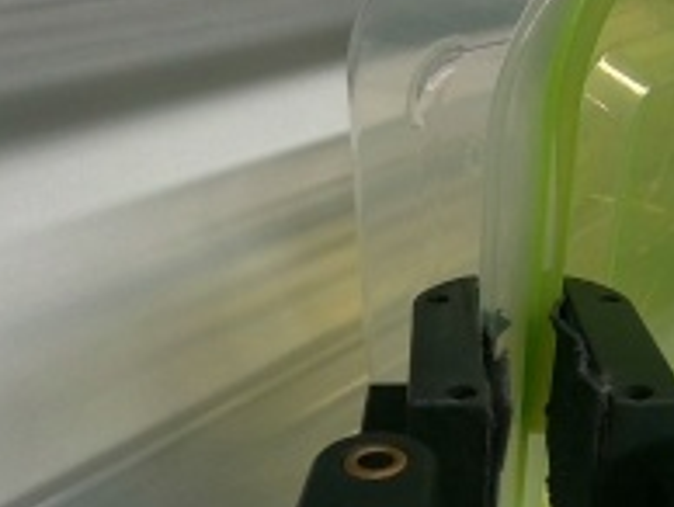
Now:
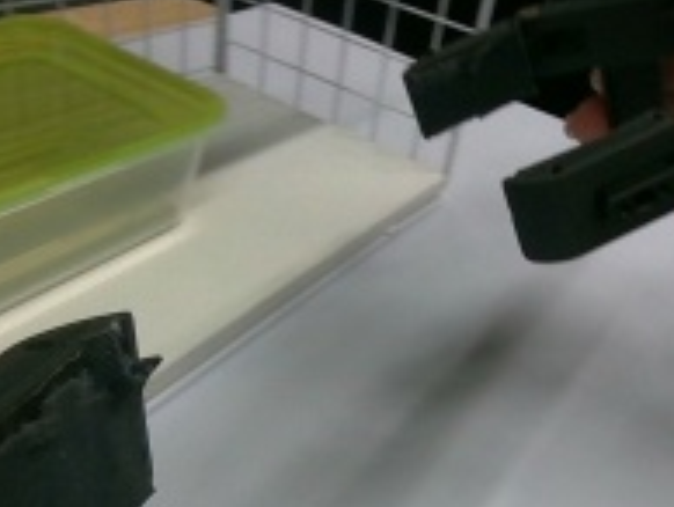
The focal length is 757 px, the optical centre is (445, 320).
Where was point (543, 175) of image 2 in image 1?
moved
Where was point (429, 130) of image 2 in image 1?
out of view
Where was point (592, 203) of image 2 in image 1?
moved
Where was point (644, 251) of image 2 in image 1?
out of view
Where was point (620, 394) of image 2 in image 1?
out of view
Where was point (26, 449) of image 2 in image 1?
on the gripper
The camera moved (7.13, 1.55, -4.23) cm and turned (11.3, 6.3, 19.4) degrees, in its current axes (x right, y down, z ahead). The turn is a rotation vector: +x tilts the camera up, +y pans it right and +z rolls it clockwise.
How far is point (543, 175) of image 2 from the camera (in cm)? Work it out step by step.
Same point in image 1: it moved, so can't triangulate
Estimated depth: about 16.5 cm
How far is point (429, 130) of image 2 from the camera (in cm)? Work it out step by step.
Same point in image 1: out of view, so can't triangulate
Estimated depth: about 24.0 cm
